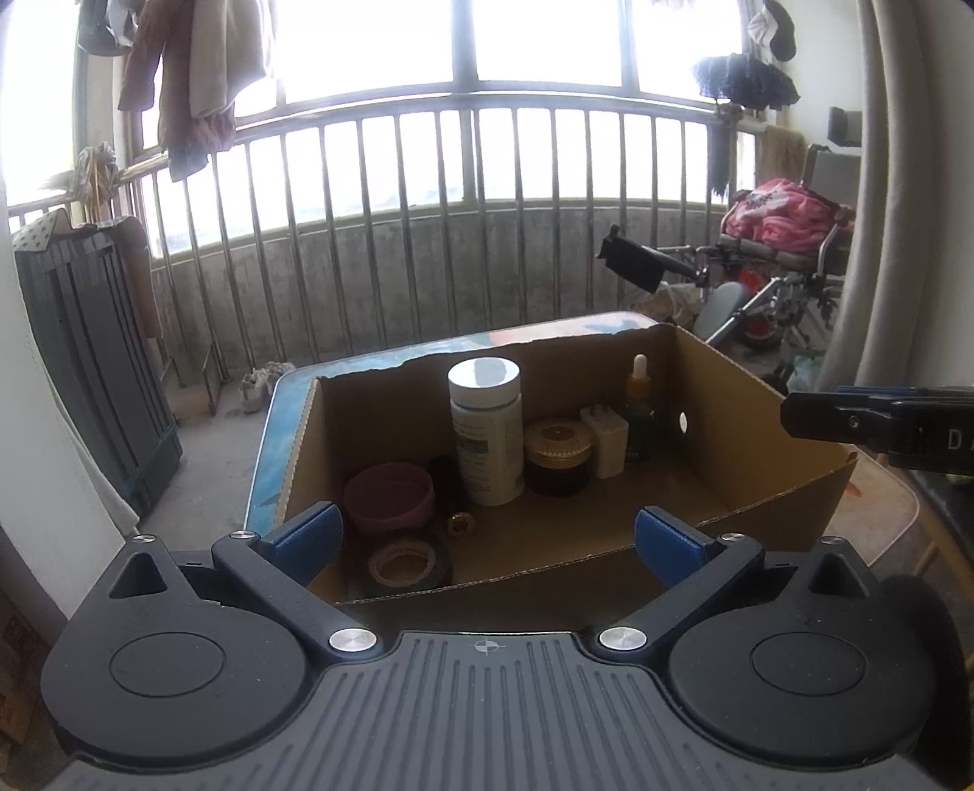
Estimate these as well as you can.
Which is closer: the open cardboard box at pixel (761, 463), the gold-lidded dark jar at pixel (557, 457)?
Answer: Looks like the open cardboard box.
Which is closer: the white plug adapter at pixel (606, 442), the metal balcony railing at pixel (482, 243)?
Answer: Looks like the white plug adapter.
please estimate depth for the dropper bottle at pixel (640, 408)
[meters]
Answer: I'd estimate 0.356m.
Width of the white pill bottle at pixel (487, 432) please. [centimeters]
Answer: Approximately 5.0cm.
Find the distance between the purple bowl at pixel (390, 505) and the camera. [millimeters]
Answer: I'd estimate 342mm.
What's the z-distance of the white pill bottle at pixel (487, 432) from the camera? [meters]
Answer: Its depth is about 0.324m.
